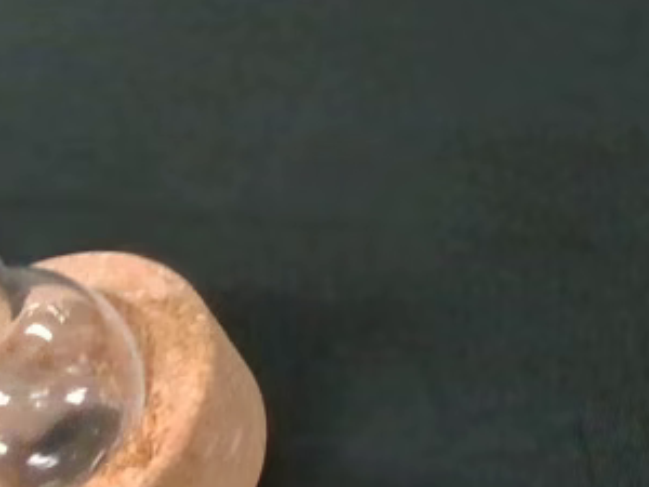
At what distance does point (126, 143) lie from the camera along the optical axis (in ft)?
1.206

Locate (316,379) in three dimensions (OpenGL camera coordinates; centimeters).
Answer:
(-0.2, -3.0, -28.9)

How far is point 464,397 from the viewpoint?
27.2cm

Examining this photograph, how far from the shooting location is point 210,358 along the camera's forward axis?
255 mm

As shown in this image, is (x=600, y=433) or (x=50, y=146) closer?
(x=600, y=433)

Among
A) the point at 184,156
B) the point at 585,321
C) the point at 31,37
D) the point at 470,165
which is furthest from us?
the point at 31,37

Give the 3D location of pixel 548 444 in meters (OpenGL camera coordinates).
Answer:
(0.044, -0.040, -0.257)

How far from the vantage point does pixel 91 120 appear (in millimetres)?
380

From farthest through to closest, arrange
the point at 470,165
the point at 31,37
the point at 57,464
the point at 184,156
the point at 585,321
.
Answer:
the point at 31,37
the point at 184,156
the point at 470,165
the point at 585,321
the point at 57,464

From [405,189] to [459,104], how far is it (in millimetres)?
30

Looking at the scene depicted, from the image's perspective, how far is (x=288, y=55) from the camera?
1.214ft

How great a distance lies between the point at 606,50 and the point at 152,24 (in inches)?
5.69

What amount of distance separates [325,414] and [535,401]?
4.6 centimetres

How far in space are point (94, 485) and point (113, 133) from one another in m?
0.150

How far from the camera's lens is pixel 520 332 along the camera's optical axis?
0.278 metres

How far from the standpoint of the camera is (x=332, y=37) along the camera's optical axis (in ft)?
1.210

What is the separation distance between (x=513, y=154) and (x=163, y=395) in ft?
0.360

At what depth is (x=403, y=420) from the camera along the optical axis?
0.274 metres

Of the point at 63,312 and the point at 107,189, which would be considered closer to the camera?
the point at 63,312

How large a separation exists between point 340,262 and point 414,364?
0.038 metres

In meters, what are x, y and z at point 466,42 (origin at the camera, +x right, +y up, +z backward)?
(0.037, 0.054, -0.347)

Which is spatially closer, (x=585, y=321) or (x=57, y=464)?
(x=57, y=464)

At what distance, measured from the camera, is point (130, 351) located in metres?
0.253
